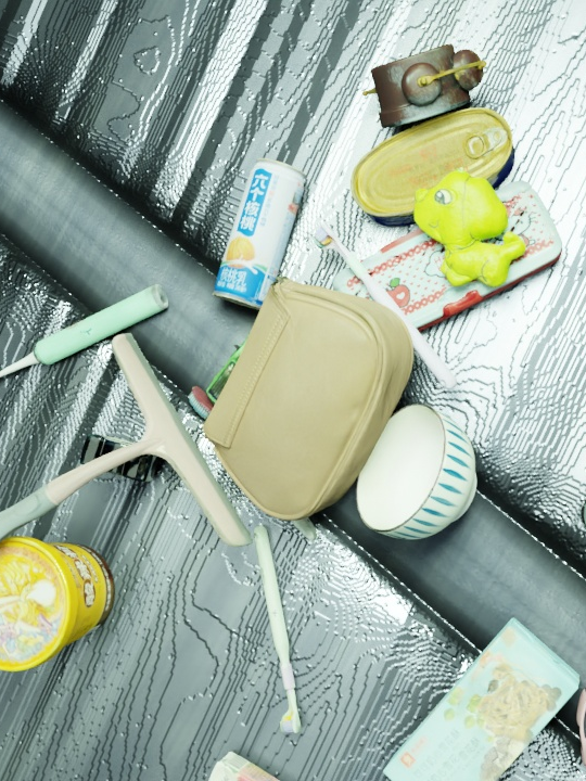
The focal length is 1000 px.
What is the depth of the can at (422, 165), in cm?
89.4
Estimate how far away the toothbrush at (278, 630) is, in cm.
92.1
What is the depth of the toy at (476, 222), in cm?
84.8
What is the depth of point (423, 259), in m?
0.86
